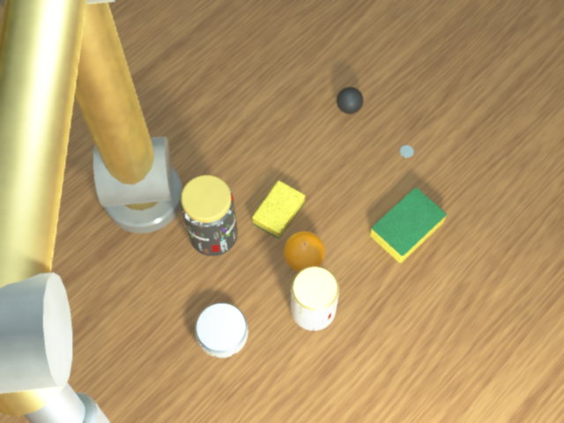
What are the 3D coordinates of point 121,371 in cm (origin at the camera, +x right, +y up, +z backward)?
(-26.0, -25.8, -130.0)

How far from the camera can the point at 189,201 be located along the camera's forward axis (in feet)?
4.136

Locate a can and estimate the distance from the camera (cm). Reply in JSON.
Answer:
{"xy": [221, 330], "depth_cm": 129.2}

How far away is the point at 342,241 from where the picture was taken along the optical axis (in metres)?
1.394

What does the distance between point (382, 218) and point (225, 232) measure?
272 mm

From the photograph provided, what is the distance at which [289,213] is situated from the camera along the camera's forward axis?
138.5 centimetres

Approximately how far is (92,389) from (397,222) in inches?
22.57

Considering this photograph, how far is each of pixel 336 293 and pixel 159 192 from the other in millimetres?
330

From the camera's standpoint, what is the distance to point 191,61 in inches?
61.26

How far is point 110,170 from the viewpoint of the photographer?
4.148 ft

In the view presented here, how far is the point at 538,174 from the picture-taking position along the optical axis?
1.448 metres

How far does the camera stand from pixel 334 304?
4.097 feet

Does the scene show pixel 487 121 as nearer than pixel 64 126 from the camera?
No

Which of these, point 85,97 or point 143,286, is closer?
point 85,97

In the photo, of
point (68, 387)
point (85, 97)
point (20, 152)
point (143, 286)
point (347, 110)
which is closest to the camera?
point (20, 152)

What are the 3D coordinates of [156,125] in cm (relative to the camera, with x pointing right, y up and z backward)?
(-23.3, 16.0, -149.5)

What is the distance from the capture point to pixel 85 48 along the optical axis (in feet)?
3.150

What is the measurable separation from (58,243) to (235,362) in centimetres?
37.6
